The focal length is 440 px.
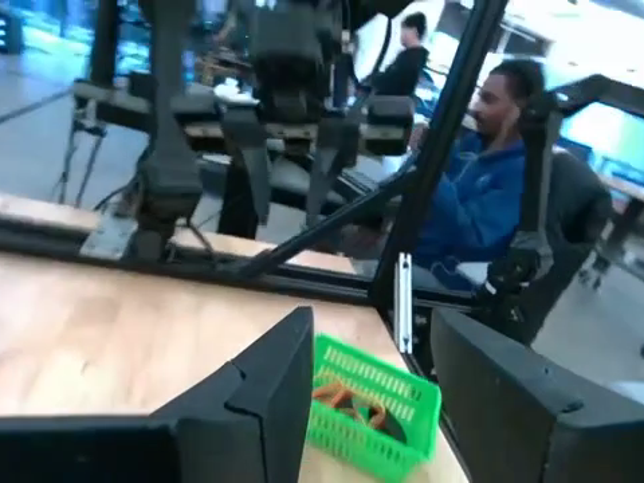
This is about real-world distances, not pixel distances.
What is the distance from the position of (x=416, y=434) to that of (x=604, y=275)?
3.852 meters

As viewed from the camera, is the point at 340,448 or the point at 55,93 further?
the point at 55,93

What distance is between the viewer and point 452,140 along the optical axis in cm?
61.1

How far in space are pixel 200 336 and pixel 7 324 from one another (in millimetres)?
195

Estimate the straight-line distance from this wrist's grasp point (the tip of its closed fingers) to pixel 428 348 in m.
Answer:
0.704

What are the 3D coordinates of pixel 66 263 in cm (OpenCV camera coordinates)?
(-33.6, 2.9, 57.8)

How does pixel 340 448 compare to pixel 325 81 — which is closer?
pixel 325 81

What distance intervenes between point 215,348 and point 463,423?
0.461 metres

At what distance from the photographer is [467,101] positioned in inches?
23.08

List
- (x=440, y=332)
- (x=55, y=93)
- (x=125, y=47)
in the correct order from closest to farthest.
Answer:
1. (x=440, y=332)
2. (x=125, y=47)
3. (x=55, y=93)

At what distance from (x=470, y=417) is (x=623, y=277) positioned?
4.155m

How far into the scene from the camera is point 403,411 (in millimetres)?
482

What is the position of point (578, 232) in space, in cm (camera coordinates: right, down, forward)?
(71.1, -2.4, 117.3)

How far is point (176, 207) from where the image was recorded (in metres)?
0.592

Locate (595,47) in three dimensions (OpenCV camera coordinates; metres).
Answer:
(2.685, -1.907, 4.167)

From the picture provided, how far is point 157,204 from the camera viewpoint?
579 millimetres

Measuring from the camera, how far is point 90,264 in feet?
1.934

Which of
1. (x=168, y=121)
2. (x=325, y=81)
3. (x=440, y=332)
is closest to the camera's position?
(x=440, y=332)

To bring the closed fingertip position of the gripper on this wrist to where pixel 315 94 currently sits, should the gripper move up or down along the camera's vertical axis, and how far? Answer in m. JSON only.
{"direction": "up", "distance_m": 0.128}

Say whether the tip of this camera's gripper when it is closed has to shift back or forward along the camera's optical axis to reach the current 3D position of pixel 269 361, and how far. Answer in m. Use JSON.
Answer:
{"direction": "back", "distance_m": 0.035}

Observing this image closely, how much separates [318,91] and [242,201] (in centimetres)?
70.5

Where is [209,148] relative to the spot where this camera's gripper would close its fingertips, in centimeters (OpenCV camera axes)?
(-10.8, -9.9, 26.1)

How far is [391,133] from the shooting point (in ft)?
1.115

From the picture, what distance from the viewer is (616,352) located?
9.294ft

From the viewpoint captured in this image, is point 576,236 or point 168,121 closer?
point 168,121

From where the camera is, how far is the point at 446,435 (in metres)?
0.484

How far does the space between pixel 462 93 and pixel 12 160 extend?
3.078 m
